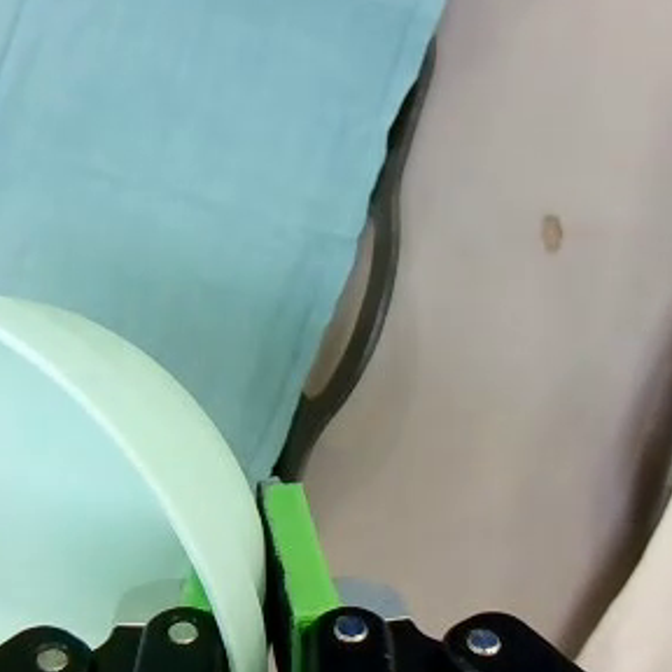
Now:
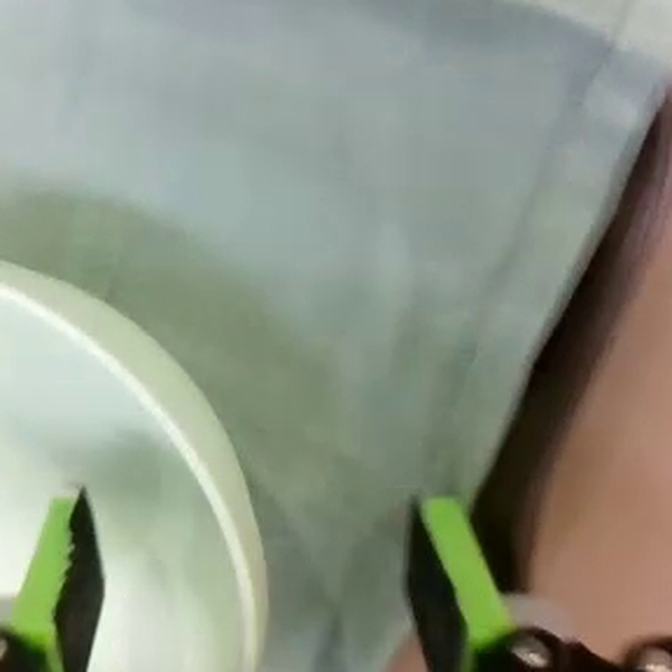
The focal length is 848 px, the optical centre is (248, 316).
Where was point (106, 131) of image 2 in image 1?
[240, 81]
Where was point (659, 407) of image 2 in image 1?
[487, 191]
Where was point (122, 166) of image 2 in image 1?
[247, 96]
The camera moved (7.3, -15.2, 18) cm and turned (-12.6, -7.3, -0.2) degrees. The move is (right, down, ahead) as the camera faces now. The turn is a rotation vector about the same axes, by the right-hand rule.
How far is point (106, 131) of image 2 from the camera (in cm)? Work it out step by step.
In image 1: (240, 81)
Lens distortion: small
With the camera's turn undone = (240, 81) rotated by (12.6, 7.3, 0.2) degrees = (355, -139)
Disparity in y = -139 - 131 = -270 px
Pixels from centre = -139 - 316 = -455 px
Depth = (focal length × move down - pixels from centre × move ahead) / disparity = (848 × (-15.2) - (-455) × 18) / (-270) = (-12889.6 - (-8190)) / (-270) = -4699.6 / (-270) = 17.4 cm
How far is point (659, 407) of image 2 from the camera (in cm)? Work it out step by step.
In image 1: (487, 191)
Lens distortion: too large to triangulate
Depth ≈ 15.4 cm
